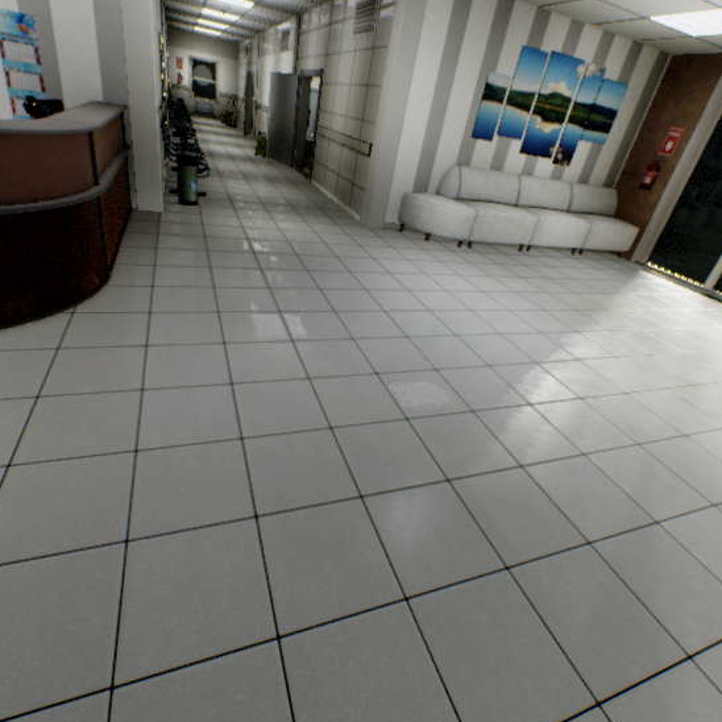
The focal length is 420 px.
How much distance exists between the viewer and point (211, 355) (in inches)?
113

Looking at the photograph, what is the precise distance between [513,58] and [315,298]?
202 inches

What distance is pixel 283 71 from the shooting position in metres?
11.2

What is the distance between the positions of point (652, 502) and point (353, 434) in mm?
1710

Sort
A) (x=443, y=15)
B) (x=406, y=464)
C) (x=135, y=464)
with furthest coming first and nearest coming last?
(x=443, y=15), (x=406, y=464), (x=135, y=464)

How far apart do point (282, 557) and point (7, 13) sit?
230 inches

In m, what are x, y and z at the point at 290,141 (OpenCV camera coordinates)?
(-1.78, -5.54, 10.34)

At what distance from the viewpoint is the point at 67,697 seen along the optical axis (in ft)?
4.19

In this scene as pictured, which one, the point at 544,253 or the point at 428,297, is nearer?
the point at 428,297

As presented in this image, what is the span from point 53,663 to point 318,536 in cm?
94

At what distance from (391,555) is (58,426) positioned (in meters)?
1.74

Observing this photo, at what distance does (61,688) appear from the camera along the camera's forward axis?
129 cm

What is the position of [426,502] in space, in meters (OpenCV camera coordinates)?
(0.32, 0.69, 2.12)

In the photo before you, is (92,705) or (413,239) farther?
(413,239)

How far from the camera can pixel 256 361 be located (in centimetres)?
291

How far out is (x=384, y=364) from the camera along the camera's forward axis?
3.17 metres

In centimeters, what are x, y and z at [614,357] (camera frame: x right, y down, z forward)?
(239, -4, 398)

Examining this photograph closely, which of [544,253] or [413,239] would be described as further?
[544,253]

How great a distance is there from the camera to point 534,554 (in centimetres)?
198

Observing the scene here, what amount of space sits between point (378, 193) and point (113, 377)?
16.5 feet

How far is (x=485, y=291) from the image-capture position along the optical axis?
16.3ft

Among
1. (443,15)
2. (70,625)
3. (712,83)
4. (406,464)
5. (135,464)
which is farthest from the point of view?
(712,83)

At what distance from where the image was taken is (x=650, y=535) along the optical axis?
219cm
